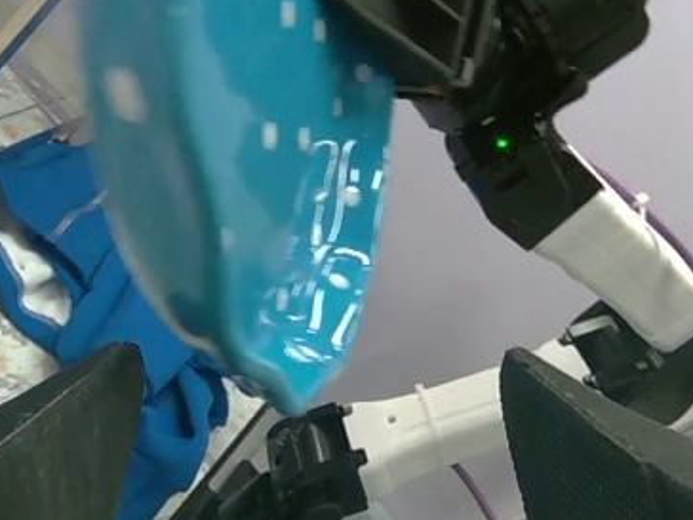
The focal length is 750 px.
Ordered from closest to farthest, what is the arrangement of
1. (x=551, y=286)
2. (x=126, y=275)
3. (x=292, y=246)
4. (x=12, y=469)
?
(x=12, y=469), (x=292, y=246), (x=126, y=275), (x=551, y=286)

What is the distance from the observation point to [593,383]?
1.778 feet

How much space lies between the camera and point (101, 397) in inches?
4.88

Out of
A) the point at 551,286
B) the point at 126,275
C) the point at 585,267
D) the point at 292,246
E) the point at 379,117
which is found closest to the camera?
the point at 292,246

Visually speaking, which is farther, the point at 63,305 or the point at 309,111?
the point at 63,305

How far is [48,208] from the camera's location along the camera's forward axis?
645 millimetres

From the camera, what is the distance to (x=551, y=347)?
1.830ft

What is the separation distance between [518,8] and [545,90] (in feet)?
0.153

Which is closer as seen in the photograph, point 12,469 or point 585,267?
point 12,469

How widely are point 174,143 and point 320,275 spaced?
129mm

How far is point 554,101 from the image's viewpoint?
1.258 feet

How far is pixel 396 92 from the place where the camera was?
0.938 feet

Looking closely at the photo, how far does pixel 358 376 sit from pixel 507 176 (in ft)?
1.709

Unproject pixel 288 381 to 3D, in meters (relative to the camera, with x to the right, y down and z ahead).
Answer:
(-0.013, 0.027, 0.164)

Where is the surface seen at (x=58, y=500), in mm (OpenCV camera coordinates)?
(-41, 34, 103)

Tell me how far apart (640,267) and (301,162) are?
32.2 cm

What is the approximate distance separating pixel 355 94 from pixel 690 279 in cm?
34.3

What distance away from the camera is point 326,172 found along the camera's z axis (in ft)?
0.813

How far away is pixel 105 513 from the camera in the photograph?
12.5 centimetres

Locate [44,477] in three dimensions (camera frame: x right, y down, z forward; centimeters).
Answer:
(-4.1, 2.9, 9.8)

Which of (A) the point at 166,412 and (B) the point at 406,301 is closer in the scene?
(A) the point at 166,412

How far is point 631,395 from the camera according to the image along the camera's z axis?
0.538 m

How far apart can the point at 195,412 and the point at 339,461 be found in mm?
121
